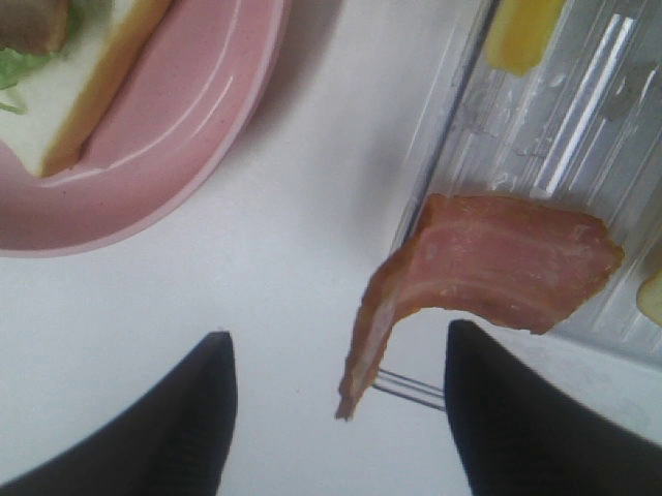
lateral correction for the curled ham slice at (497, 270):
Right
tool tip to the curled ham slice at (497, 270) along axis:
59 mm
